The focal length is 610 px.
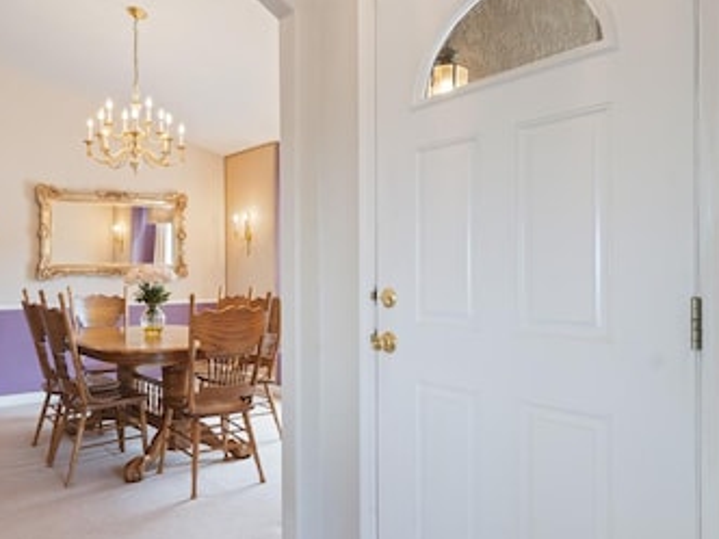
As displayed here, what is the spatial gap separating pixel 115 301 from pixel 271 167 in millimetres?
2180

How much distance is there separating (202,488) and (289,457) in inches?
50.7

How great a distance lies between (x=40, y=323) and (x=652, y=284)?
11.1 feet

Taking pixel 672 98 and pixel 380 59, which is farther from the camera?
pixel 380 59

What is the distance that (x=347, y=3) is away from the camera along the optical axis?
2115 mm

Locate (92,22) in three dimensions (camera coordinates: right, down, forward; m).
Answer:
(-1.94, -1.78, 4.26)

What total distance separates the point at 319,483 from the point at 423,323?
0.78 metres

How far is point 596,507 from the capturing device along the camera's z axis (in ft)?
4.75

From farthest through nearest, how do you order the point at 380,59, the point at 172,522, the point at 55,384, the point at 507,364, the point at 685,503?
the point at 55,384 → the point at 172,522 → the point at 380,59 → the point at 507,364 → the point at 685,503

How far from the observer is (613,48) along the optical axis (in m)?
1.41

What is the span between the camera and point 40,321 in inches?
139

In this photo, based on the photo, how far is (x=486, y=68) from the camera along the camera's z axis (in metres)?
1.69

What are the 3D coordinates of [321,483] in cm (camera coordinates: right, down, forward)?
(-15, 78, 219)

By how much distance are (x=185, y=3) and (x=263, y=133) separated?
2.11 metres

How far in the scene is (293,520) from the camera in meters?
2.17

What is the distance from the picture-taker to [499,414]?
5.41 feet

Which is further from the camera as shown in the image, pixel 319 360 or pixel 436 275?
pixel 319 360

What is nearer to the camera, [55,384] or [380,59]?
[380,59]

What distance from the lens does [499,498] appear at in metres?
1.65

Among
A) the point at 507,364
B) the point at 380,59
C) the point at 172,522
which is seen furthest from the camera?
the point at 172,522

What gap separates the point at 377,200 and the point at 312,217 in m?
0.31

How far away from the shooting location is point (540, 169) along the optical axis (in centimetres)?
155

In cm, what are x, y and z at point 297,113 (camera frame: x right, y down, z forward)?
(-23, -55, 218)
